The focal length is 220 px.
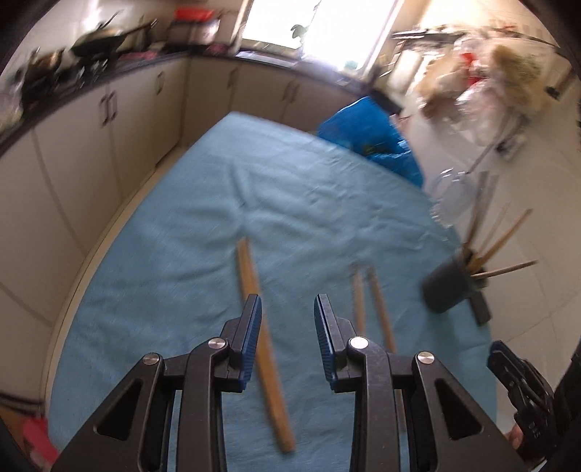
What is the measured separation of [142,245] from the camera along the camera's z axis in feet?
0.710

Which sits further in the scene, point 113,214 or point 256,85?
point 256,85

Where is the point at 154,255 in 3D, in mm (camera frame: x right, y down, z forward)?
(-148, 14, 216)

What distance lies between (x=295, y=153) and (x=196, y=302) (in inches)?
14.41

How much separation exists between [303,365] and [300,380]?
0.017 metres

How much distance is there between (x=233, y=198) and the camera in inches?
12.13

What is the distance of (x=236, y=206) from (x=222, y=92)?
133.4 cm

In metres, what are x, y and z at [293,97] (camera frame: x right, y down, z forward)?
(0.032, -0.918, 1.191)

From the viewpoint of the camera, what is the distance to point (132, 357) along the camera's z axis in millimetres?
146

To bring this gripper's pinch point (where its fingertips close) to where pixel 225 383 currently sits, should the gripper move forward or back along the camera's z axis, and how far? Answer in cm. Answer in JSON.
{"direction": "back", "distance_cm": 6.4}

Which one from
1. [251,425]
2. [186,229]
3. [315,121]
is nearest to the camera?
[251,425]

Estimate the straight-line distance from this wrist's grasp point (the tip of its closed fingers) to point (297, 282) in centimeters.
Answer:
13.0

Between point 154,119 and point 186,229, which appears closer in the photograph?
point 186,229

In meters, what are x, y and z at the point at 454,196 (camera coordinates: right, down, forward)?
(0.427, -0.120, 0.450)

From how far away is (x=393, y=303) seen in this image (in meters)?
0.286

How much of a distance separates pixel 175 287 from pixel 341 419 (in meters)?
0.219

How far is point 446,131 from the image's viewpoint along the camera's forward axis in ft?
2.374

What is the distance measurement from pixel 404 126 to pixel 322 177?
107.7 centimetres

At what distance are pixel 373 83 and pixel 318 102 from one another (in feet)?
2.188

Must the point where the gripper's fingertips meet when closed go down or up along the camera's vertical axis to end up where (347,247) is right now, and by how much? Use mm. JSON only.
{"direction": "up", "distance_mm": 28}

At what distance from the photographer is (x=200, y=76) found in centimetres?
107.6

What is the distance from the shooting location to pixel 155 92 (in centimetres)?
84.8

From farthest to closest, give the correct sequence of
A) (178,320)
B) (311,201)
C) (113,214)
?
(113,214) → (311,201) → (178,320)

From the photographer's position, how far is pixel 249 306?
113 millimetres

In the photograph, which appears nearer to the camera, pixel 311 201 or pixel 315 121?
pixel 311 201

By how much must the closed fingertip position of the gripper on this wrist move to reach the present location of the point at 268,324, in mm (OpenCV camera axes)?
(-20, 48, 86)

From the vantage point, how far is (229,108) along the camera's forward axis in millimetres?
1274
